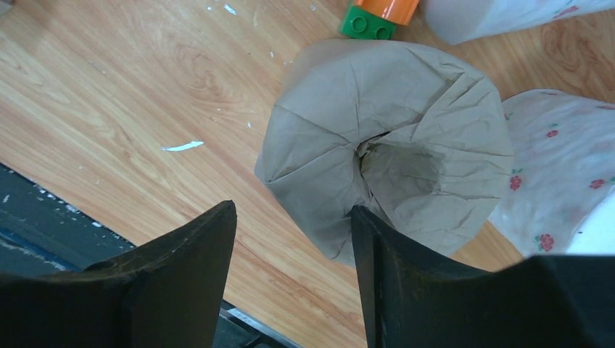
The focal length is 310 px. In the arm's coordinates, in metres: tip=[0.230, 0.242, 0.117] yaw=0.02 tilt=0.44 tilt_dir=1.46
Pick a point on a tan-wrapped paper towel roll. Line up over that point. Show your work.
Tan-wrapped paper towel roll: at (387, 141)
Where the gripper would land: (292, 209)
Offset right in the image ≈ 0.038 m
Offset up in the image ≈ 0.038 m
Image right, in the arm's axes = (cos(yaw), sin(yaw)) = (cos(0.02), sin(0.02)) = (1.000, 0.020)
Image up, in the arm's axes = (-sin(yaw), cos(yaw)) = (-0.020, 1.000)
Move = offset right × image right + offset up × image up = 0.038 × (1.000, 0.020) + 0.038 × (-0.020, 1.000) = (0.037, 0.039) m
Goal = tip + move = (0.230, 0.242) + (0.037, 0.039) = (0.267, 0.281) m
Distance to move = √(0.037² + 0.039²) = 0.054 m
Lined up before moving (within 0.02 m)? 0.054 ≥ 0.02, so no
